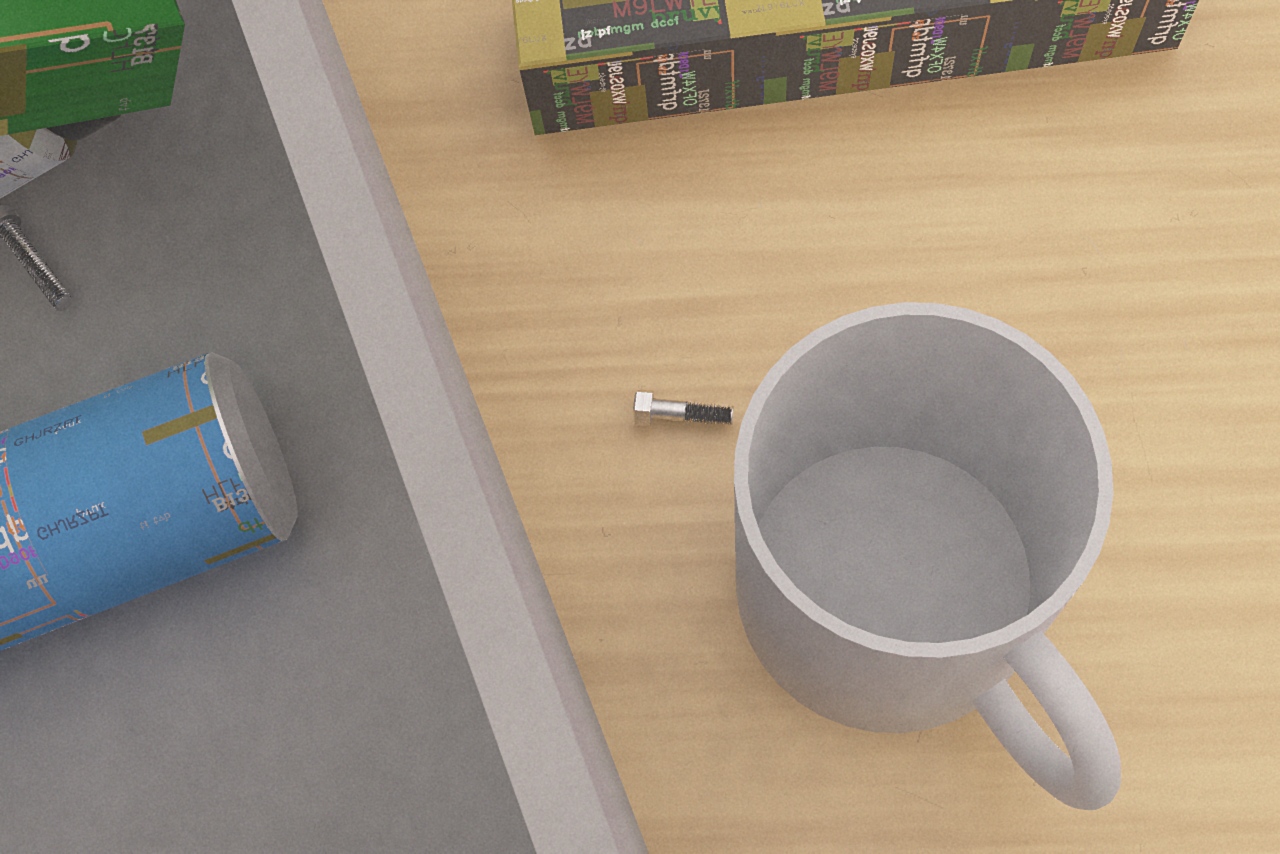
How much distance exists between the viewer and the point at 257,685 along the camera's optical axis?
420 mm

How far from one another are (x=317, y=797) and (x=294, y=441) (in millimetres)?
100

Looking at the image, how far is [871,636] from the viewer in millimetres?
327

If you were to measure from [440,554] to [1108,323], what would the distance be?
0.293 metres

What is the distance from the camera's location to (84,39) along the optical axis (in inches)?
14.19

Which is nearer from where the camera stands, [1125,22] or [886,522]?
[886,522]

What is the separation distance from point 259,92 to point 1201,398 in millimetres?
293

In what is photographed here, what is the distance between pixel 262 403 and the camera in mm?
449

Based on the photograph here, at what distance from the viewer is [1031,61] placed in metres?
0.472

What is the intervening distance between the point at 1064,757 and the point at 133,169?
12.47 inches

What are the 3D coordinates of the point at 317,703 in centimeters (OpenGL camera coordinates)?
(-8.5, -7.3, -41.8)

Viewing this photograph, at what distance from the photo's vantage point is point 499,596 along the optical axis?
0.657 ft

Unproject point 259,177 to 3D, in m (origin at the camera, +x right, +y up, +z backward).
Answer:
(-0.115, 0.075, -0.476)

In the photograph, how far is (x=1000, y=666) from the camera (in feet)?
1.164

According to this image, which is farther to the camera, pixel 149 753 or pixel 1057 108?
pixel 1057 108

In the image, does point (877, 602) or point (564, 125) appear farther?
point (564, 125)

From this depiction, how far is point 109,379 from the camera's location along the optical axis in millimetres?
455
